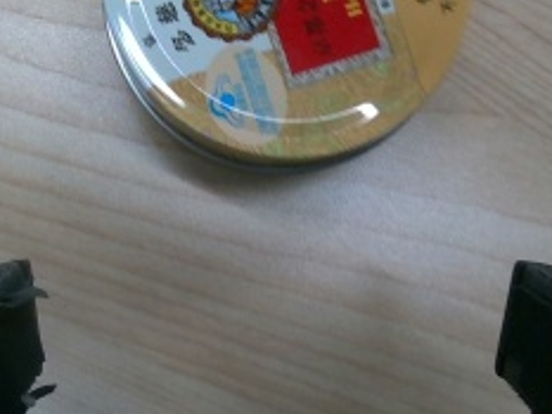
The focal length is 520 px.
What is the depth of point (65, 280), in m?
0.115
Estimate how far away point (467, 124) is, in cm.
12.2
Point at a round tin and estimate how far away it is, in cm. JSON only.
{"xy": [285, 60], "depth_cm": 9.5}
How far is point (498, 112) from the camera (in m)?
0.123
